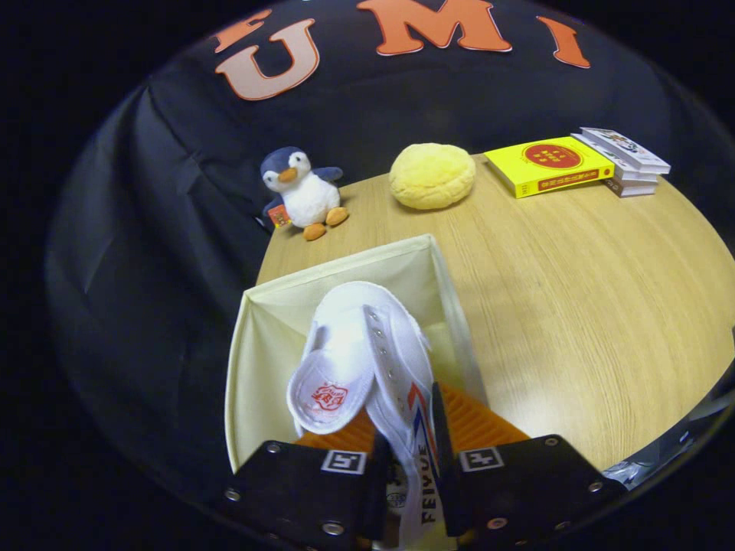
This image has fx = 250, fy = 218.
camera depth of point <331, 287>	215 millimeters.
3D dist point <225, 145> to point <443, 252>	779 millimeters.
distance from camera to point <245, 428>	150 millimeters.
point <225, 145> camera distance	612 millimeters.
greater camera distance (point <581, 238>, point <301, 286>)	Point <581, 238>.
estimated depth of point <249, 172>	714 millimeters.
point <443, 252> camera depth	380 millimeters.
